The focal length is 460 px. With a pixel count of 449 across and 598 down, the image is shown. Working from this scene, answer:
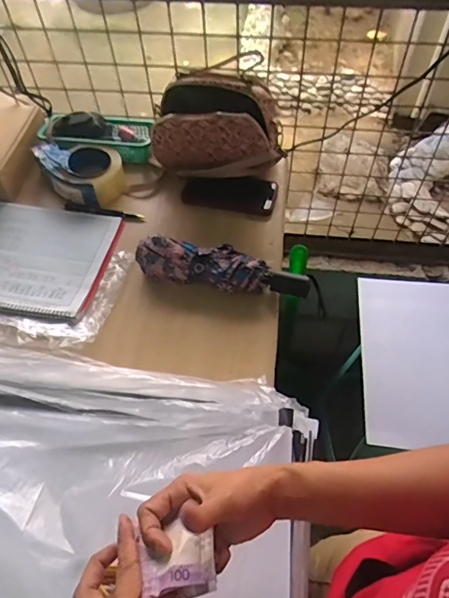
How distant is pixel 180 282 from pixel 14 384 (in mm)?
280

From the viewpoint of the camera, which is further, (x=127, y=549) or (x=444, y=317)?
(x=444, y=317)

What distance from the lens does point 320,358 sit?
1593 millimetres

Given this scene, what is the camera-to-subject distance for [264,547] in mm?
485

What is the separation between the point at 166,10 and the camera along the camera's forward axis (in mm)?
758

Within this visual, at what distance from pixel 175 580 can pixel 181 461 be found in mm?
175

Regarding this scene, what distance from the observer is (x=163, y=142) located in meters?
0.815

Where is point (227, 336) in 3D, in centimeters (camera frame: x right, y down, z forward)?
(0.5, 5.7, 69.8)

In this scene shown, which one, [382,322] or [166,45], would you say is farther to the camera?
[382,322]

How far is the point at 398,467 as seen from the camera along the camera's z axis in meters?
0.401

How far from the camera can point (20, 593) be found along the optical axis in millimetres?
474

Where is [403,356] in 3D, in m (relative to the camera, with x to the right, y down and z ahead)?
(0.393, 0.127, 1.014)

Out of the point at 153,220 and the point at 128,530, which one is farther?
the point at 153,220

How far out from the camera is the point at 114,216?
837mm

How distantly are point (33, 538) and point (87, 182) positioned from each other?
1.897ft

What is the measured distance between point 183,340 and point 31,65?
0.621 metres

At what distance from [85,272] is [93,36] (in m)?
0.427

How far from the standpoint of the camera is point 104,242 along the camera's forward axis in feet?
2.617

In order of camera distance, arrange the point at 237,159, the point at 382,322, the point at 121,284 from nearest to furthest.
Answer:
1. the point at 121,284
2. the point at 237,159
3. the point at 382,322

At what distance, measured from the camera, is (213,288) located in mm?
725

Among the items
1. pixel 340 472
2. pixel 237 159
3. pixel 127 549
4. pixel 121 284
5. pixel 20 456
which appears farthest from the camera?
pixel 237 159

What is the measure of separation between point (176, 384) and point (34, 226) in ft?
1.495

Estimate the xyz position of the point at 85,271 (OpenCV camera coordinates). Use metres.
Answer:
(-0.230, -0.046, 0.763)
